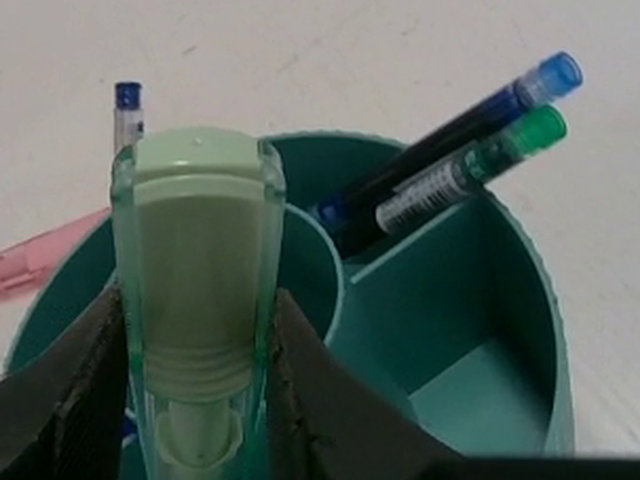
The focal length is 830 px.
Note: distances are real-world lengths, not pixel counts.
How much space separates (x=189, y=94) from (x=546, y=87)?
0.26 m

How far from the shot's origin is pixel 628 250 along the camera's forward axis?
306 millimetres

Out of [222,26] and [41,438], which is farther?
[222,26]

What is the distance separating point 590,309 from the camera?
0.30 metres

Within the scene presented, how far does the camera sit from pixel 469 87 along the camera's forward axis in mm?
374

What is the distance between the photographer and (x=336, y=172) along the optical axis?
25.4 centimetres

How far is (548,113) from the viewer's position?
0.658ft

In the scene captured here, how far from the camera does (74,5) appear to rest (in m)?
0.51

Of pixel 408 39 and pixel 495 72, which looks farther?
pixel 408 39

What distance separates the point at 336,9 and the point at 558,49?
119 millimetres

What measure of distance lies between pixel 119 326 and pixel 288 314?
2.7 centimetres

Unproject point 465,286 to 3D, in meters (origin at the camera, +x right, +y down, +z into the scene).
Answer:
(0.042, 0.013, 0.247)

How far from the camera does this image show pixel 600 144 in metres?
0.34

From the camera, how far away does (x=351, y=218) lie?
9.78 inches

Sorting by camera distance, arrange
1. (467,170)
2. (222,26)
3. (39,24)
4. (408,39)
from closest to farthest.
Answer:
(467,170), (408,39), (222,26), (39,24)

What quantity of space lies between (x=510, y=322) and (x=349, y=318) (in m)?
0.09

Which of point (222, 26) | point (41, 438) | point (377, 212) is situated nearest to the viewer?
point (41, 438)

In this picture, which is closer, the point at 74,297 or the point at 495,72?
the point at 74,297

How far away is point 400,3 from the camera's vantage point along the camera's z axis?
1.379ft

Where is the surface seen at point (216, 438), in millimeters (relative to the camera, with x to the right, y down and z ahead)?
(-20, 38, 158)

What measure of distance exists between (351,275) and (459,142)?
45mm

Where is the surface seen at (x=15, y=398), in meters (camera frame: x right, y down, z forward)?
(-0.035, 0.018, 0.092)

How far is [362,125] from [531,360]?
155 mm
